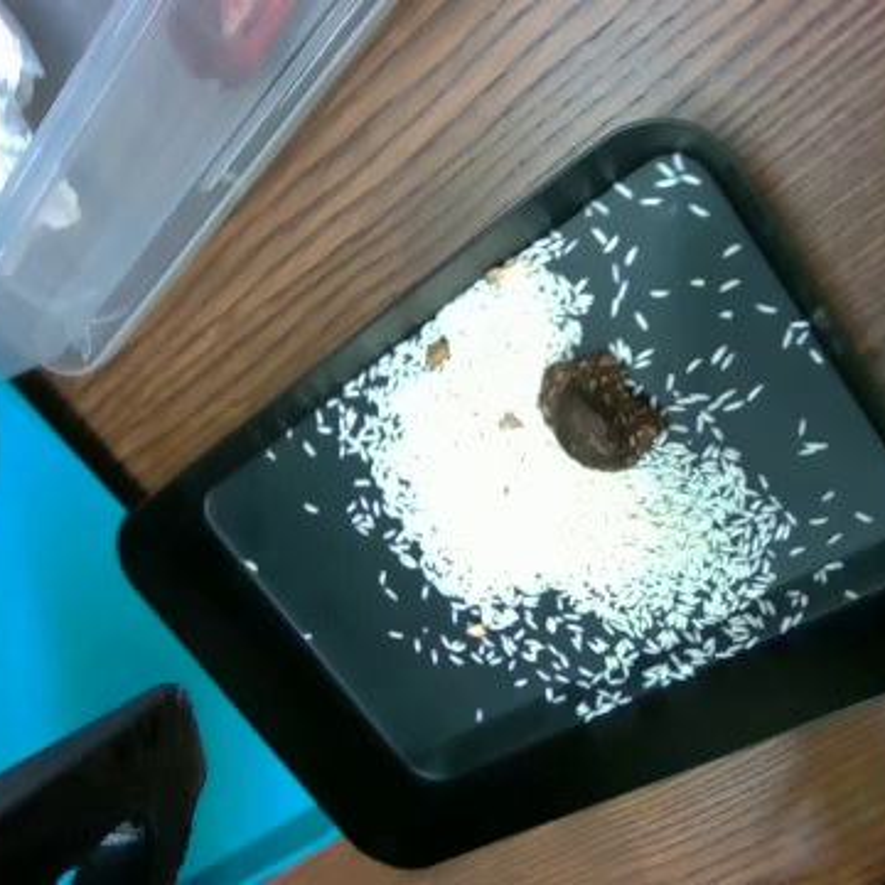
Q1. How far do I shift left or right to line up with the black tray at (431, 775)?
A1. Close to 2.1 in left.

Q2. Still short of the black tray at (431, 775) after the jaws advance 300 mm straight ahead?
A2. No

